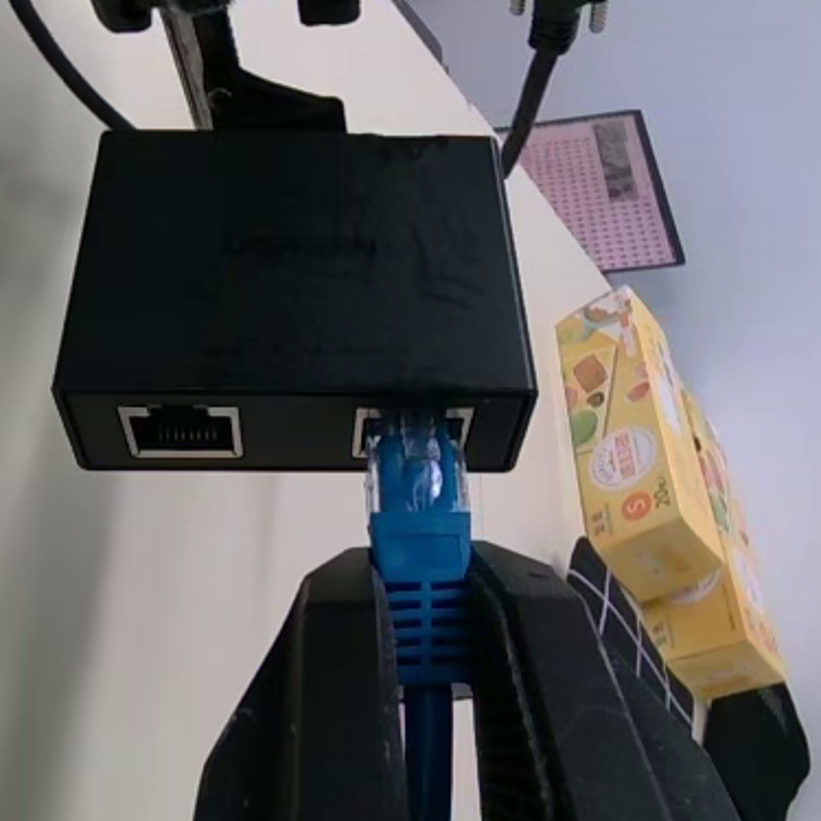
Prompt: will need to grip the box at 646,515, how wide is it
Answer in centimetres. No need to be exact. Format: JSON
Response: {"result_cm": 7}

Prompt: How far back from the lens is the box at 646,515 (centimetres)? No need to be exact. Format: JSON
Response: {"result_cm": 46}

